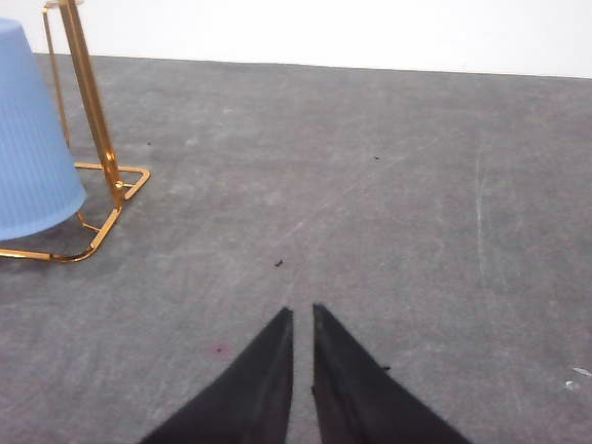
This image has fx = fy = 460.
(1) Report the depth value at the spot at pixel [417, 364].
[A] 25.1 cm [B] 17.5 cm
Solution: [A]
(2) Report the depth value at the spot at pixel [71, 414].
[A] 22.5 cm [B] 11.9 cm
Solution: [A]
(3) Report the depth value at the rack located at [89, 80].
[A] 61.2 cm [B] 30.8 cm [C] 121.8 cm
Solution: [B]
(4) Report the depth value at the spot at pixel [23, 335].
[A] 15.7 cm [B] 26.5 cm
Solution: [B]
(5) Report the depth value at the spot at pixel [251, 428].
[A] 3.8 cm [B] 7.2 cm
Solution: [B]
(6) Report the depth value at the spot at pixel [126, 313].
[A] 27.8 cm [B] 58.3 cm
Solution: [A]
